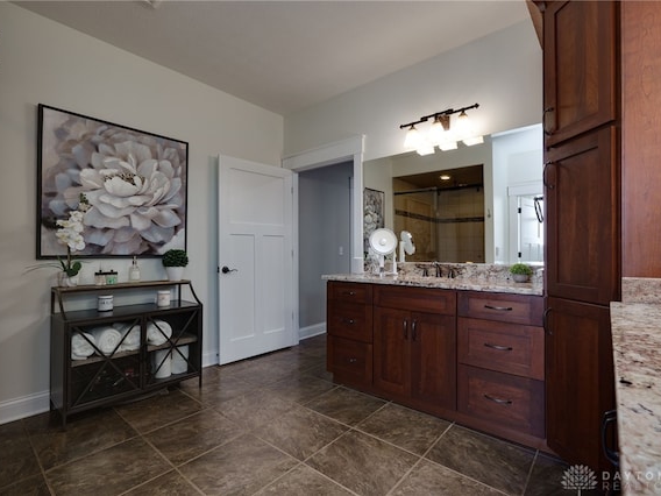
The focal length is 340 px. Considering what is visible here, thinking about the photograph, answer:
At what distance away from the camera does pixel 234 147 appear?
137 inches

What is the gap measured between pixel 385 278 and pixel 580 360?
4.25 feet

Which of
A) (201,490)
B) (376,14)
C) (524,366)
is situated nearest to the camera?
(201,490)

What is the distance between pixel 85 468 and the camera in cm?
166

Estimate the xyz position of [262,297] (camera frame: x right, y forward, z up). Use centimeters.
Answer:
(-72, 355, -52)

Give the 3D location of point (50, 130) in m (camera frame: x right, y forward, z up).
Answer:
(-1.92, 2.27, 0.80)

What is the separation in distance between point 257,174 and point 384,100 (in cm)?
143

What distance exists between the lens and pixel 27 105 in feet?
7.22

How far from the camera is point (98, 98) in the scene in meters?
2.53

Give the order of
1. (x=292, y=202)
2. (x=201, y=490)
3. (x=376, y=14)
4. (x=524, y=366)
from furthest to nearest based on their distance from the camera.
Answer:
(x=292, y=202)
(x=376, y=14)
(x=524, y=366)
(x=201, y=490)

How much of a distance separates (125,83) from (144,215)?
1.07m

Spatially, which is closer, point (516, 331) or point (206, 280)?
point (516, 331)

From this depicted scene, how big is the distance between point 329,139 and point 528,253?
2150 millimetres

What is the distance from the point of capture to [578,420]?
1538mm

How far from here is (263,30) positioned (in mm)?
2462

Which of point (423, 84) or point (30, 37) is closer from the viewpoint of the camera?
point (30, 37)

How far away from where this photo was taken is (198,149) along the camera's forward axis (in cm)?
317

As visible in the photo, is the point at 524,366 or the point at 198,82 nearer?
the point at 524,366

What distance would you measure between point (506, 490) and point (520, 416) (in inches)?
17.8

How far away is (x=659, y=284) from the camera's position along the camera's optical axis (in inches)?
50.2

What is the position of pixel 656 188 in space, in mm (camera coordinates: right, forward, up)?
(1197, 1295, 220)

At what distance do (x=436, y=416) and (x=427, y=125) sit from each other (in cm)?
222

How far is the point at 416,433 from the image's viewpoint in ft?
6.70
